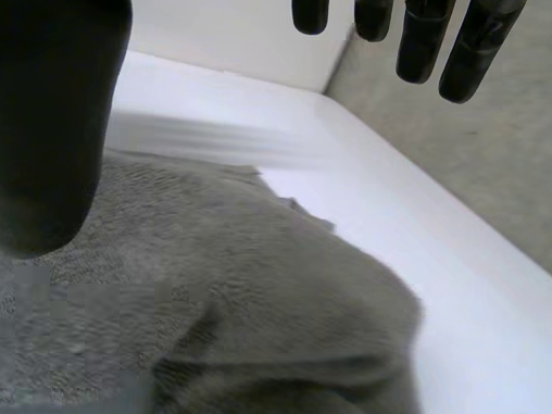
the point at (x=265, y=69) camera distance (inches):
33.3
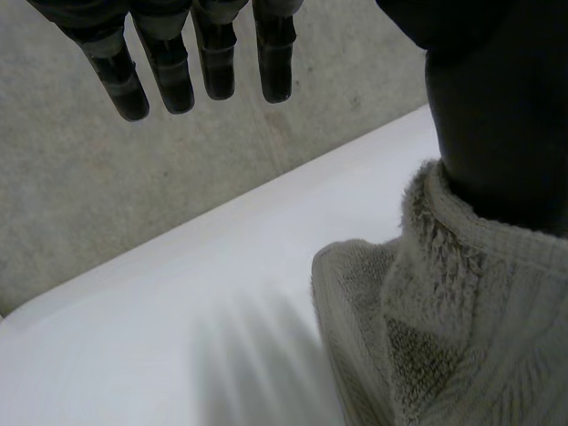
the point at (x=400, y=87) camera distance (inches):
31.4
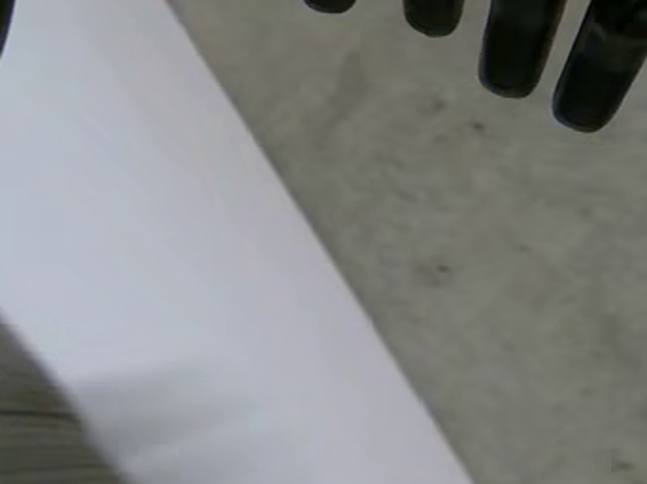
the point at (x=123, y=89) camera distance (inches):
21.9
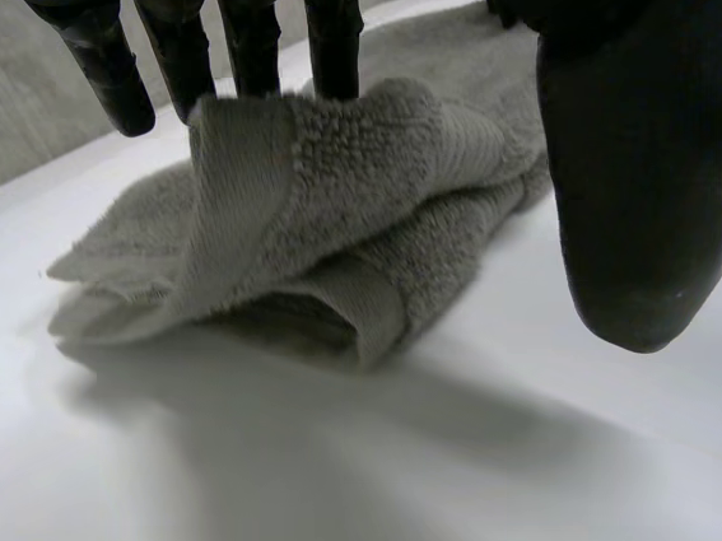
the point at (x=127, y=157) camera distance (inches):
20.7
